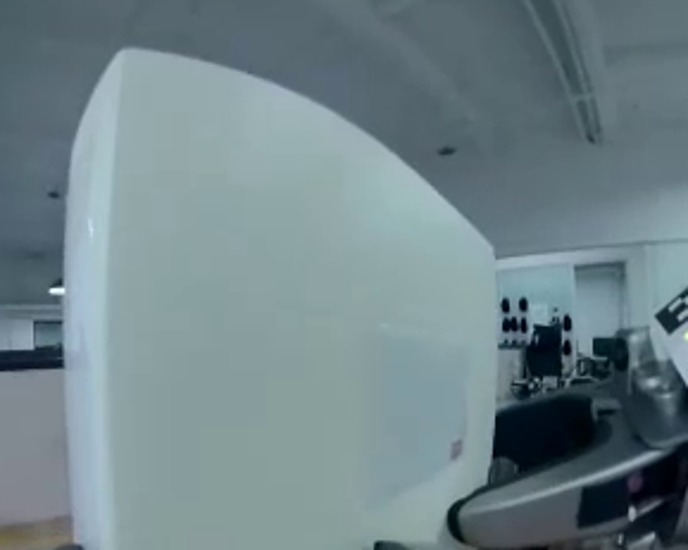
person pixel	No person visible
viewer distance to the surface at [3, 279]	408.5 centimeters
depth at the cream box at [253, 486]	6.0 centimeters
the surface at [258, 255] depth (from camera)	7.1 centimeters
